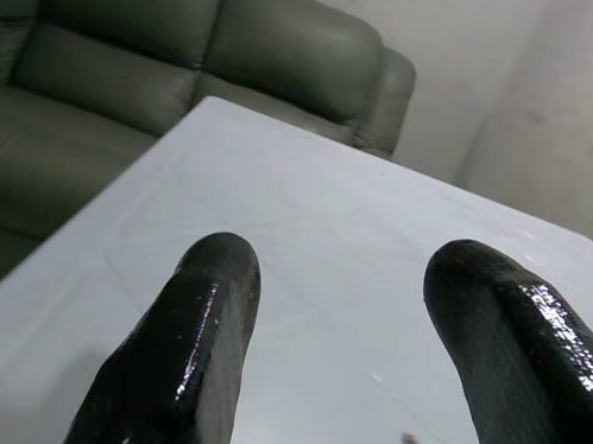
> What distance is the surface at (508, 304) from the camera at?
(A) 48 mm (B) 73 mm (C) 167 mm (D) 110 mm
(B)
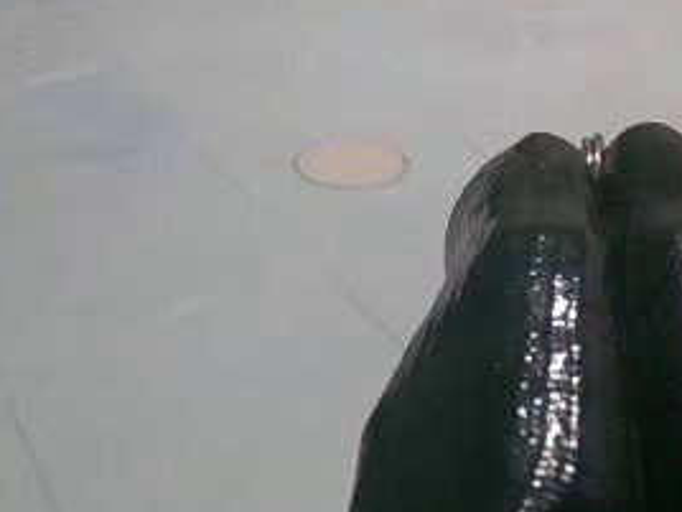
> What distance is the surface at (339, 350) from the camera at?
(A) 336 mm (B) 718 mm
(A)
